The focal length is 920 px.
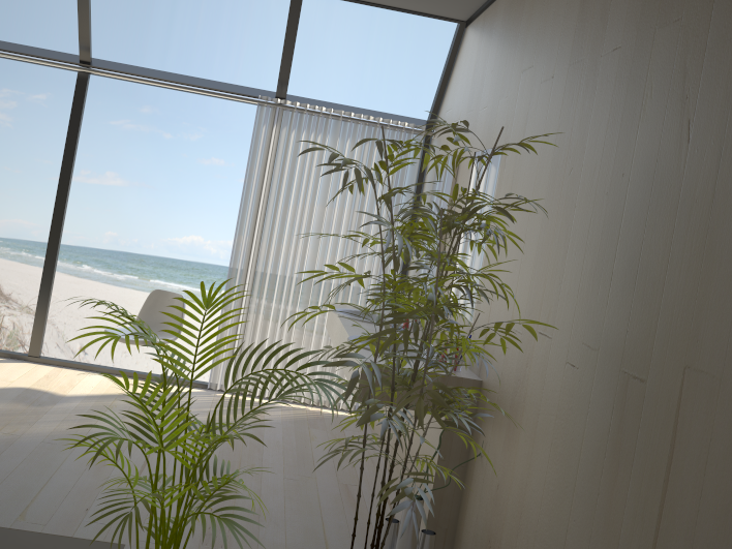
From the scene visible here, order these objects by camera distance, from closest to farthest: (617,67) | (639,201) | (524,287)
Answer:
(639,201), (617,67), (524,287)

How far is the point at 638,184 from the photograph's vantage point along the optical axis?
2.64 m

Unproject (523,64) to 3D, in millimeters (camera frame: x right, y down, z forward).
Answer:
(732, -974, 4206)

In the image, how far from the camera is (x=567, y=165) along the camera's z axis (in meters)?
3.33

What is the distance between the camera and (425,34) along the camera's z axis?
16.3 metres

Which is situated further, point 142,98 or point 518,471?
point 142,98

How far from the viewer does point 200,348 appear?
16738 mm

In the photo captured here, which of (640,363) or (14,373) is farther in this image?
(14,373)

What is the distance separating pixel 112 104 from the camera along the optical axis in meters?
16.0

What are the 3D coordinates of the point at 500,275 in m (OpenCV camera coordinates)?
(0.59, 0.00, 4.01)

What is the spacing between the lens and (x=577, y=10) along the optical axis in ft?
11.5

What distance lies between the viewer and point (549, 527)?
2.93 metres

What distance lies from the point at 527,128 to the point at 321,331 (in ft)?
9.49

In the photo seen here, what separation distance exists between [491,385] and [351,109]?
3.15m

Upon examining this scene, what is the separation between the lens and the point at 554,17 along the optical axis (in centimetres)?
381

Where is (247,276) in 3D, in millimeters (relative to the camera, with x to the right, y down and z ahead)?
(-824, 12, 6373)

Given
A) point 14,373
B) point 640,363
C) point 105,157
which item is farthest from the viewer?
point 105,157

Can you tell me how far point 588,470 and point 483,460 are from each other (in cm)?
116

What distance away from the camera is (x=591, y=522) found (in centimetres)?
261

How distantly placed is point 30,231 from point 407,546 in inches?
535

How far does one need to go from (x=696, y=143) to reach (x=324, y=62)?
14.7 m

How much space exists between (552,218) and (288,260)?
3.23m

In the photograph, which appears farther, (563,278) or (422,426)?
(563,278)
